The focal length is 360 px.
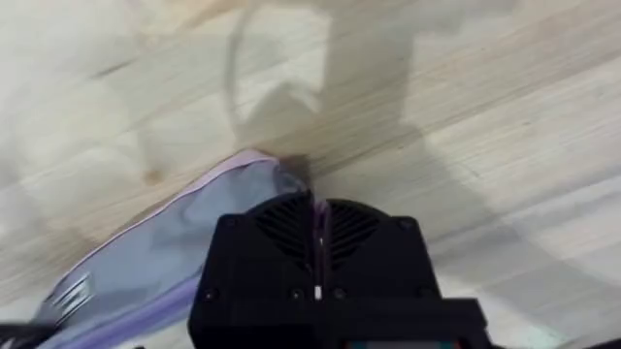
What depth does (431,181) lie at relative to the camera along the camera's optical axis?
0.282m

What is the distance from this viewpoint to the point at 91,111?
0.269 metres

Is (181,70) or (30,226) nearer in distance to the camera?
(181,70)

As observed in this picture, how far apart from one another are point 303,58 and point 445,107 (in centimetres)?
11.3

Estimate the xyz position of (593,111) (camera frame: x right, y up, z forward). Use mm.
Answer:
(210, 43, 267)

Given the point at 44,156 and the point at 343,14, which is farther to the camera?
the point at 44,156

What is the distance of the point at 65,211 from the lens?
0.955 feet

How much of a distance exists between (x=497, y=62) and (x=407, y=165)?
98 millimetres

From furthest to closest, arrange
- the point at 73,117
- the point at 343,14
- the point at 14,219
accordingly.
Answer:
the point at 14,219 > the point at 73,117 > the point at 343,14

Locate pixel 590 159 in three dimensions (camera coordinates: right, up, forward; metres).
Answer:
(0.215, 0.008, 0.277)

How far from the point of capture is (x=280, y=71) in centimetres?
26.1

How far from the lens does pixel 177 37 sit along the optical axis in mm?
255

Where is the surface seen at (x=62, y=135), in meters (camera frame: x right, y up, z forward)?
(-0.196, 0.027, 0.274)

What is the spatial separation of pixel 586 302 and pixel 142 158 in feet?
1.304

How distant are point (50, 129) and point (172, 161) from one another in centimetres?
9.5

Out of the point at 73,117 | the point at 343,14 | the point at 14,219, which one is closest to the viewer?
the point at 343,14

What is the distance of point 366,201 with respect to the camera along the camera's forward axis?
28.7cm

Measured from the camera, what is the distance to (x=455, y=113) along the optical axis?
26.8cm

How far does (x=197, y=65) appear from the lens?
0.260 m

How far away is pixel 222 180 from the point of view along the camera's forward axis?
26.2cm

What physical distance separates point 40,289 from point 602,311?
0.497 meters

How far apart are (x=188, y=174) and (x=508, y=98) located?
0.252 m
